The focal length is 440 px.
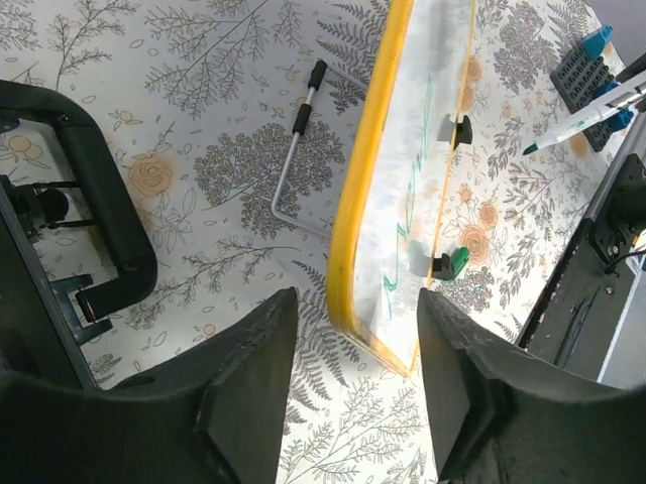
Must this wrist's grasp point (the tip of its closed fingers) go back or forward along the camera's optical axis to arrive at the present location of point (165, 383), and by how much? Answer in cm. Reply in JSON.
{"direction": "back", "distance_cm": 7.8}

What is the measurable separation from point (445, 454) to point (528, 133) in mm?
509

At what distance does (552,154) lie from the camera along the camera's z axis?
53.0 cm

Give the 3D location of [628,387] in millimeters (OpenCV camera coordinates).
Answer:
(394, 189, 518)

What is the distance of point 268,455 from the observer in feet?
0.35

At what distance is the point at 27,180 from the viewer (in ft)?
0.93

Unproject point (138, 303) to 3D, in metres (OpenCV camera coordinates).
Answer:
(-0.120, 0.040, 0.297)

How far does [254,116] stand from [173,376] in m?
0.31

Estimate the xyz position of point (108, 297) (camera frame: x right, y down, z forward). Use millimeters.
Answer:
(-121, 32, 258)

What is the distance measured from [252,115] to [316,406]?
0.773ft

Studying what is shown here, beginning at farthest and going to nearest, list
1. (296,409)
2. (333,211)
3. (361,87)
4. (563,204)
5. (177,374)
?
(563,204)
(361,87)
(333,211)
(296,409)
(177,374)

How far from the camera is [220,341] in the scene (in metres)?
0.10

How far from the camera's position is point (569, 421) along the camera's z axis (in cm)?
4.2

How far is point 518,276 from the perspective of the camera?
465mm

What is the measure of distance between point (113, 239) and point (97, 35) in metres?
0.15

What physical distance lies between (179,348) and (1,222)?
126 millimetres

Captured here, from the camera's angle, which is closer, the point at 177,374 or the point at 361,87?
the point at 177,374

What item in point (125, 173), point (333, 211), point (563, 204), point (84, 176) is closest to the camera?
point (84, 176)

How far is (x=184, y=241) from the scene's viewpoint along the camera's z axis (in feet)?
1.04

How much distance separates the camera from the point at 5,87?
0.821ft

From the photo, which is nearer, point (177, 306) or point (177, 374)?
point (177, 374)

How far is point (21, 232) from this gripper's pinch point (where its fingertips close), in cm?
18.5

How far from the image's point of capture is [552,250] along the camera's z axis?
1.637 ft

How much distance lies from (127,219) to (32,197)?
5.6 cm

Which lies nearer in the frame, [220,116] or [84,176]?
[84,176]

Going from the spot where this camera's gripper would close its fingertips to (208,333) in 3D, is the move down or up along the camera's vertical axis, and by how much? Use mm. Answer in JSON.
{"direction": "down", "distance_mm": 44}

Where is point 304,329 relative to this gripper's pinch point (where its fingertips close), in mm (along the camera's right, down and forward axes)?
(-26, 48, 196)
